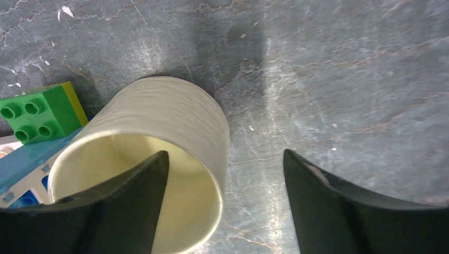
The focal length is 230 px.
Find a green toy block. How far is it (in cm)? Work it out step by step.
Position in the image: (39, 115)
Endpoints: (32, 91), (46, 140)
Size in pixels = √((46 − 32)² + (140 − 91)²) = 51 px
True size ≈ 3.3 cm
Distance = focal length × true size / size in pixels = 230 × 3.3 / 51 = 14.9 cm
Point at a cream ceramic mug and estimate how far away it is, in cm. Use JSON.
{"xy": [161, 116], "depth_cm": 11.7}
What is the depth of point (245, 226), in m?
0.245
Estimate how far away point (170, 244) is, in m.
0.140
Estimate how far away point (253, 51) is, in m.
0.171
